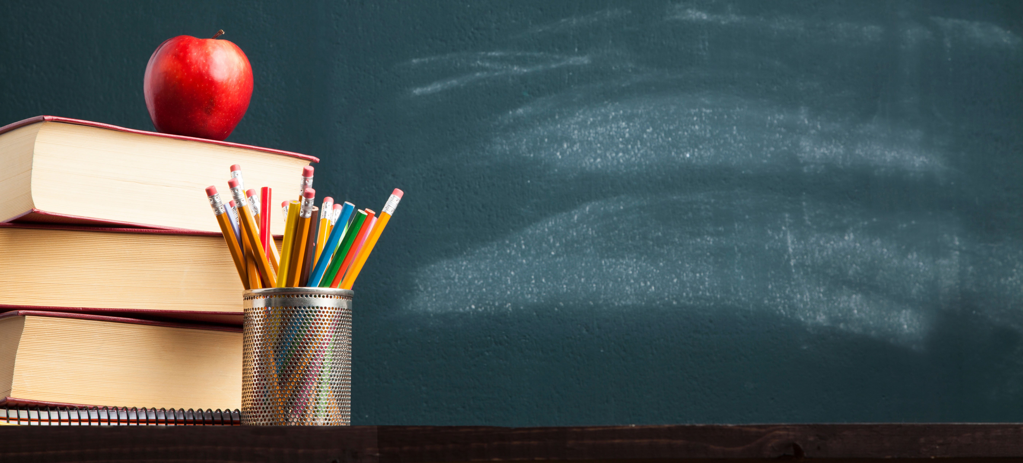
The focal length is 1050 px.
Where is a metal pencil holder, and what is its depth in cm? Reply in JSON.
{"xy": [297, 357], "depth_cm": 73.6}
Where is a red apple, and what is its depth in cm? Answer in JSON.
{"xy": [197, 87], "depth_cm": 83.3}
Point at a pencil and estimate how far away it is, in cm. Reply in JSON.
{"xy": [252, 234], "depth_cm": 75.2}
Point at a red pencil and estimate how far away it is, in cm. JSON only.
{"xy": [354, 247], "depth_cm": 77.8}
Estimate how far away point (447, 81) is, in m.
1.145
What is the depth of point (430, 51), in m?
1.148
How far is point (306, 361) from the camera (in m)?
0.738
